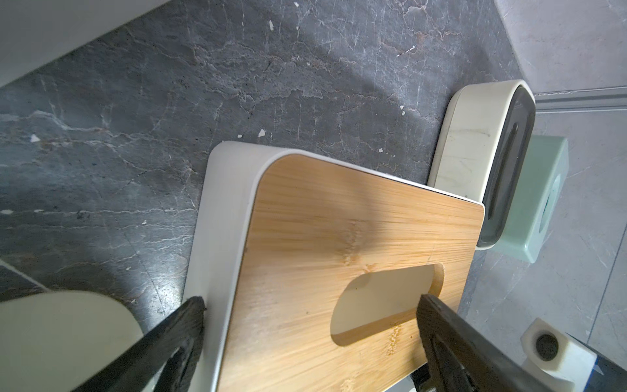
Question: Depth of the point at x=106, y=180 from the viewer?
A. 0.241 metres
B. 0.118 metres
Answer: B.

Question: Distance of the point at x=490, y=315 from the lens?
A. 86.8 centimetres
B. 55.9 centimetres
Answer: B.

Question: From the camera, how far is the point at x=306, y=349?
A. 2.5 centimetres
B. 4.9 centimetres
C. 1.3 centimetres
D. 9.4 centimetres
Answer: D.

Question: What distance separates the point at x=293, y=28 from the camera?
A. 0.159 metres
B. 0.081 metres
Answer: A.

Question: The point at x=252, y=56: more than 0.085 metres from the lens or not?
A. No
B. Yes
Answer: B.

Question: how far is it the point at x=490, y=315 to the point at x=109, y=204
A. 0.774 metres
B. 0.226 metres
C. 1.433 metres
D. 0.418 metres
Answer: A.

